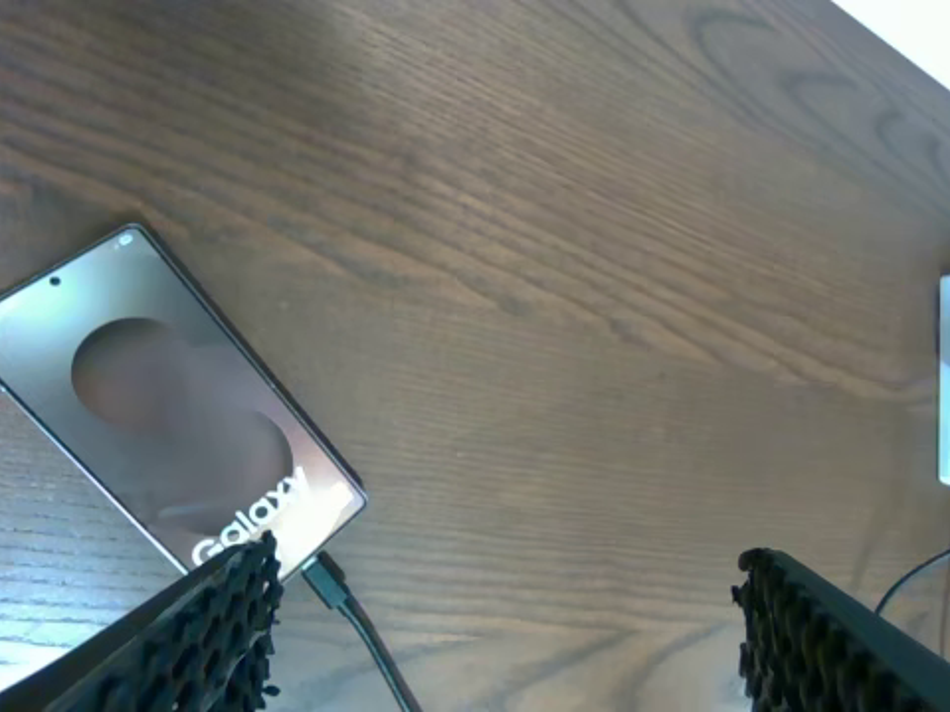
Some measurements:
Question: If you measured the phone at (105, 343) with a tape, what would you get along its longest side?
A) 16.1 centimeters
B) 29.7 centimeters
Answer: A) 16.1 centimeters

Question: i need the depth for the phone at (105, 343)
A) 12.1 centimeters
B) 26.2 centimeters
C) 56.6 centimeters
Answer: B) 26.2 centimeters

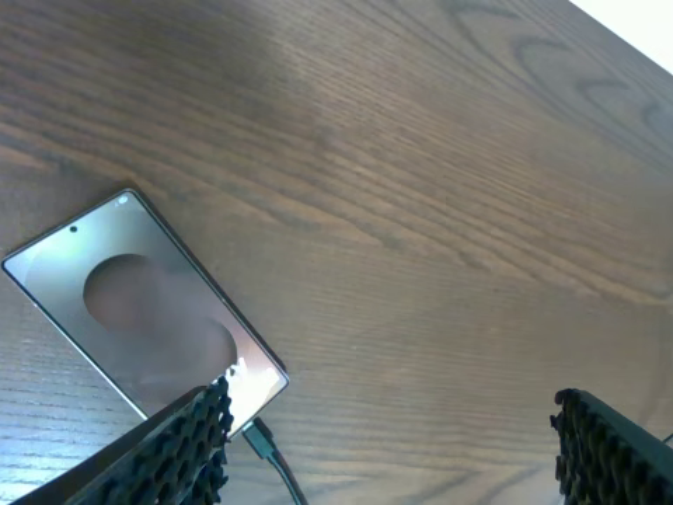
Question: i need the depth for the phone at (110, 274)
A) 53.8 centimeters
B) 13.3 centimeters
C) 26.8 centimeters
D) 108.3 centimeters
Answer: C) 26.8 centimeters

